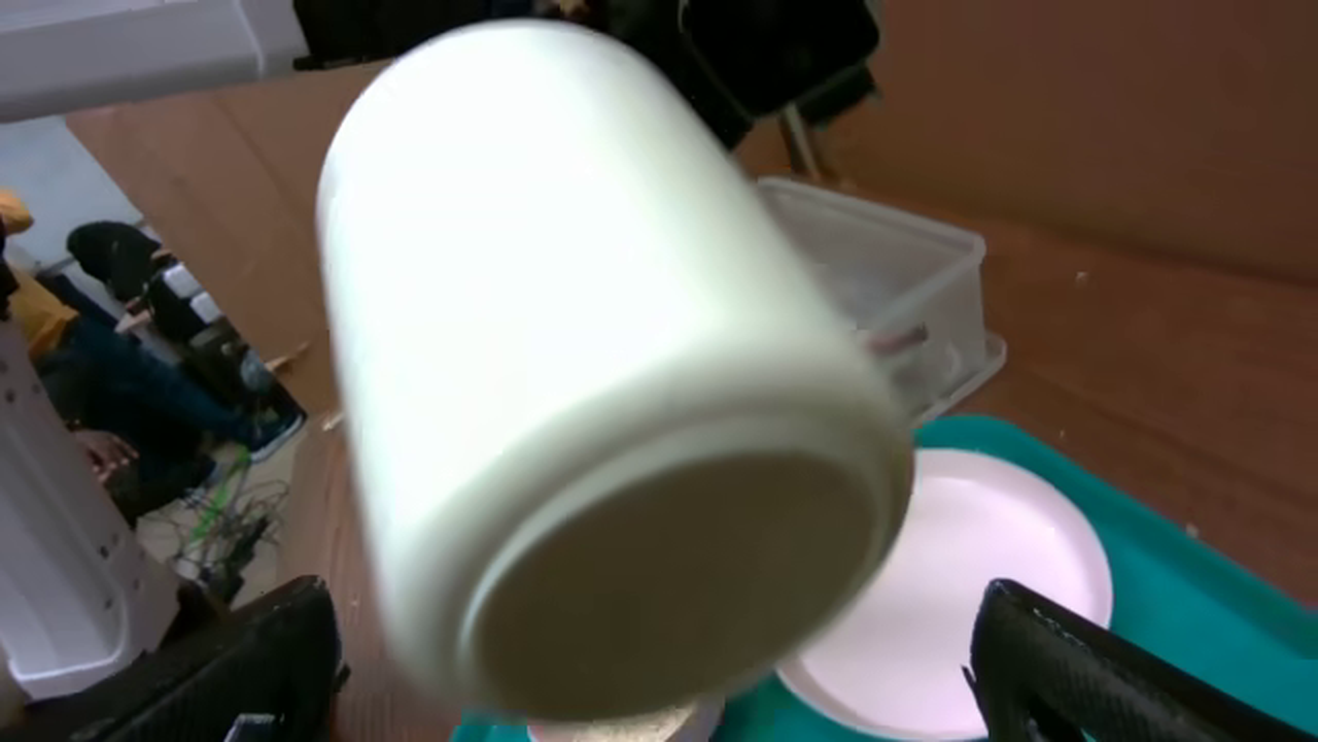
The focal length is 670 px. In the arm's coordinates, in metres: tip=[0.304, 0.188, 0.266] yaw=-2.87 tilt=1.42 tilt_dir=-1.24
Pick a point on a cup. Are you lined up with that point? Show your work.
Cup: pixel (600, 415)
Where the gripper would land if it went straight down: (651, 613)
Error right in the image ≈ 0.013 m, after correcting for the viewing angle (in raw pixels, the point is left of the landing spot)
Error up in the image ≈ -0.014 m, after correcting for the viewing angle (in raw pixels, the point is above the landing spot)
Image right, in the arm's axes = (cos(yaw), sin(yaw)) = (cos(-2.87), sin(-2.87)) = (-0.963, -0.268)
Image up, in the arm's axes = (-sin(yaw), cos(yaw)) = (0.268, -0.963)
Move = error right * image right + error up * image up = 0.013 * (-0.963, -0.268) + (-0.014) * (0.268, -0.963) = (-0.016, 0.010) m
Goal = tip + move = (0.304, 0.188) + (-0.016, 0.010) = (0.288, 0.198) m
Distance to move = sqrt((-0.016)^2 + 0.010^2) = 0.019 m
Lined up (within 0.02 m)? 0.019 < 0.02, so yes
